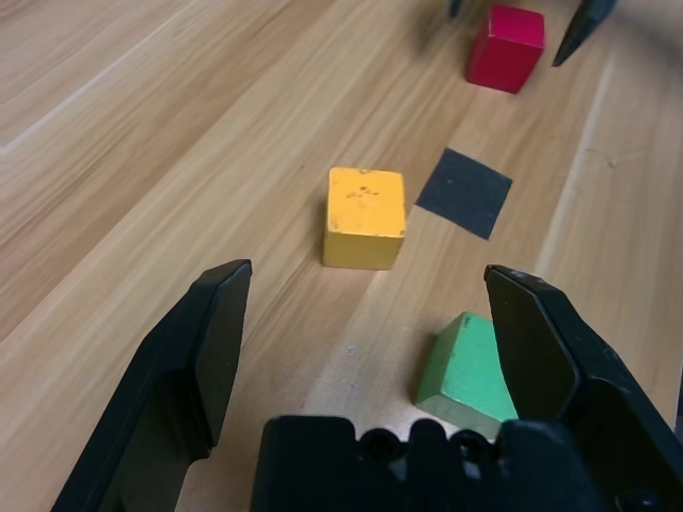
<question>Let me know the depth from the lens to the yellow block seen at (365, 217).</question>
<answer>20.5cm</answer>
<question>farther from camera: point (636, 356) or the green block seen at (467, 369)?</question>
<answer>Point (636, 356)</answer>
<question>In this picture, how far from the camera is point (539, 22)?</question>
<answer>29.0cm</answer>
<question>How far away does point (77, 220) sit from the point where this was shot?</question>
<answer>22.9cm</answer>
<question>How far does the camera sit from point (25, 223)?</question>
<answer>22.5cm</answer>
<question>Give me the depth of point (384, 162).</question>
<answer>27.0cm</answer>
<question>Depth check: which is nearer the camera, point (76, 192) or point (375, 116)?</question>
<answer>Point (76, 192)</answer>
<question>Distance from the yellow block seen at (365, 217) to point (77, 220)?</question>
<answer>15.9cm</answer>
